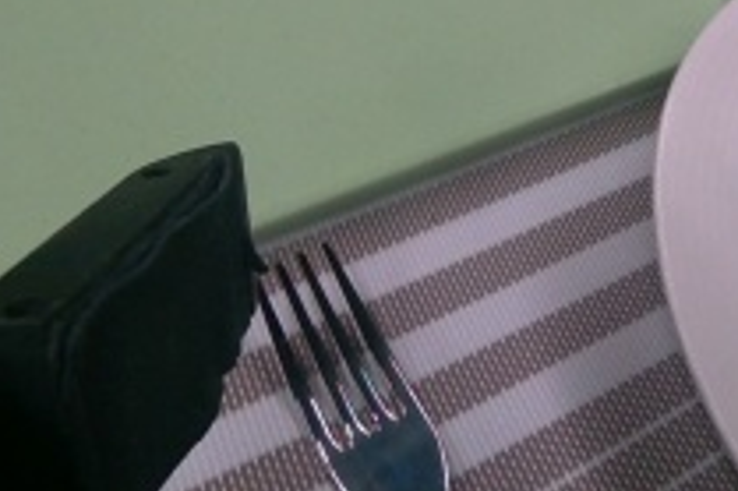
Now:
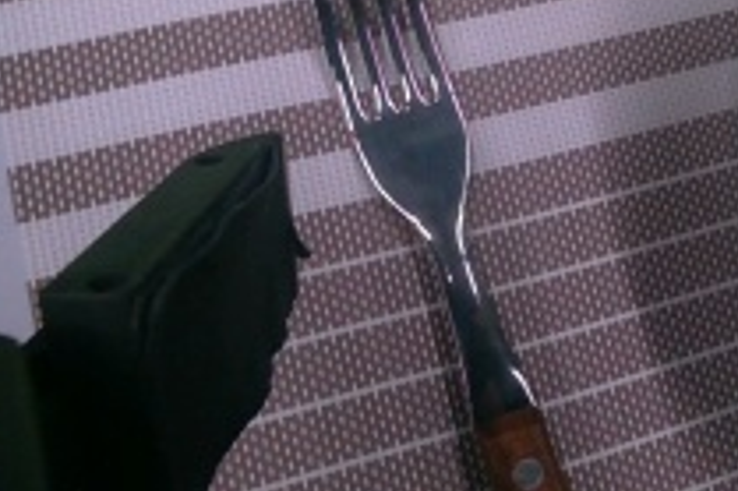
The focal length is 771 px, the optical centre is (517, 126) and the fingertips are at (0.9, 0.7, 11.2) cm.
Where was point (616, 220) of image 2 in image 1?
[600, 489]
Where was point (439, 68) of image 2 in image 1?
[400, 382]
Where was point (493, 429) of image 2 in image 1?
out of view
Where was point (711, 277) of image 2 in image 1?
out of view
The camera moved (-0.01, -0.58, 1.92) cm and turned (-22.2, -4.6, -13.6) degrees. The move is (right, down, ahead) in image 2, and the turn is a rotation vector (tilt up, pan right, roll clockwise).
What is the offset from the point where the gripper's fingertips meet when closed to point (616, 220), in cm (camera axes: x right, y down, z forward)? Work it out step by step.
Match in image 1: (600, 489)
Lens distortion: small
With the camera's turn undone = (600, 489) rotated by (22.2, 4.6, 13.6) degrees = (606, 185)
Parallax in y = 185 - 220 = -35 px
Pixels from centre = 185 - 126 = 59 px
Depth = (focal length * move down - pixels from centre * move ahead) / parallax = (771 * (-0.58) - 59 * 1.92) / (-35) = (-447.18 - 113.28) / (-35) = -560.46 / (-35) = 16.0 cm
Right of the camera = (x - centre x) * depth / focal length = (616 - 517) * 16.0 / 771 = 2.1 cm
Down from the camera = (y - centre y) * depth / focal length = (220 - 126) * 16.0 / 771 = 2.0 cm
Offset = (right, down, depth) - fingertips = (2.1, 2.0, 16.0) - (0.9, 0.7, 11.2) = (1.2, 1.3, 4.8) cm
Is that point where the fingertips would close? no
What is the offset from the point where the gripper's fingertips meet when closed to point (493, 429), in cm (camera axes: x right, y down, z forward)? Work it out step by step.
Match in image 1: out of view, so can't triangulate
Depth by eye ~ 14.9 cm
Right of the camera = (x - centre x) * depth / focal length = (493 - 517) * 14.9 / 771 = -0.5 cm
Down from the camera = (y - centre y) * depth / focal length = (429 - 126) * 14.9 / 771 = 5.9 cm
Offset = (right, down, depth) - fingertips = (-0.5, 5.9, 14.9) - (0.9, 0.7, 11.2) = (-1.4, 5.2, 3.7) cm
Is that point where the fingertips would close? no
